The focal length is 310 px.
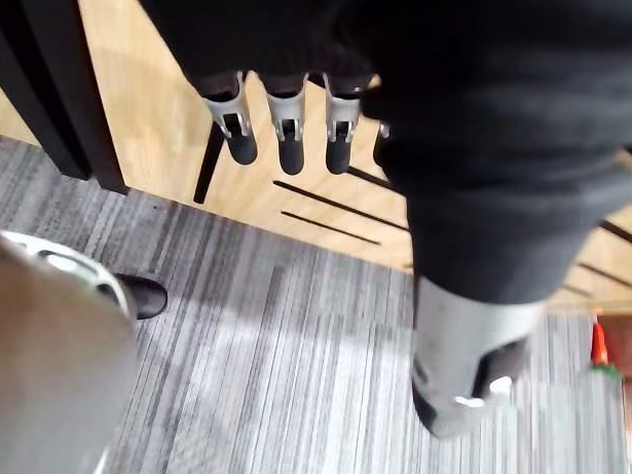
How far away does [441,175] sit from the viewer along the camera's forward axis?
0.216 ft

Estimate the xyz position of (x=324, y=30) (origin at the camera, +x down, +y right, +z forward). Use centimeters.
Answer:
(-4.5, 0.2, 6.9)

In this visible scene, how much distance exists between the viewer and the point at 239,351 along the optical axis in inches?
27.50

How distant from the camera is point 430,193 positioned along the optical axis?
6.9 centimetres

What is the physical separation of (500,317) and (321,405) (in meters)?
0.766

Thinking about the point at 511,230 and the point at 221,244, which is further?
the point at 221,244

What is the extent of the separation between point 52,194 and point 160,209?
191mm

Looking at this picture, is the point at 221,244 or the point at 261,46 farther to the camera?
the point at 221,244

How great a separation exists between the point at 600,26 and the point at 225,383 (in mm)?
759

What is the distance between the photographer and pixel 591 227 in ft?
0.207

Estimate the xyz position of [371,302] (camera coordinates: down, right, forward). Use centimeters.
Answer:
(17.9, 15.1, 83.6)

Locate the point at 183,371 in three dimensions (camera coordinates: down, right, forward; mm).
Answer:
(280, -275, 651)

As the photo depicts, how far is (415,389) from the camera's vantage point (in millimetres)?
104

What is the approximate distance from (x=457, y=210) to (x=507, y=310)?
1.11 inches

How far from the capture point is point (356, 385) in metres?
0.776

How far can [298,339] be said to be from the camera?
751mm

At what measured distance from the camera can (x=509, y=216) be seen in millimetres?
61

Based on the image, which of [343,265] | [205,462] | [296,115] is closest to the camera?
[296,115]

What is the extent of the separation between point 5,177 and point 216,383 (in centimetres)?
57.6

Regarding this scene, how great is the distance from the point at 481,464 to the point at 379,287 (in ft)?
1.882

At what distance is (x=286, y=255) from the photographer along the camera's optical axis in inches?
31.02

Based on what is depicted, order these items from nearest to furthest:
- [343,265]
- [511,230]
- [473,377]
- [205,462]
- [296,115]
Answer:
1. [511,230]
2. [473,377]
3. [296,115]
4. [205,462]
5. [343,265]

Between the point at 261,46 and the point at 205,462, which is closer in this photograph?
the point at 261,46
